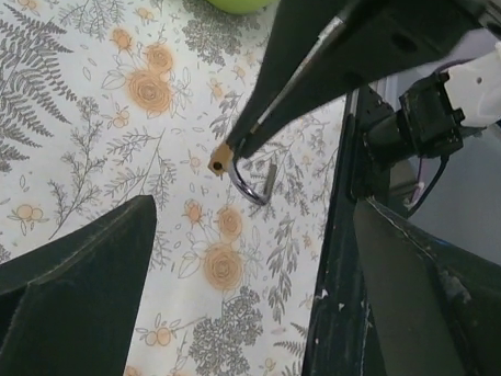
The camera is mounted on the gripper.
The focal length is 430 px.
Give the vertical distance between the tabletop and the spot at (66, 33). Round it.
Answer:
0 centimeters
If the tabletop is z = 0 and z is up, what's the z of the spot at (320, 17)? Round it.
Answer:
25 centimeters
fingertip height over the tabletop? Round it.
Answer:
21 centimeters
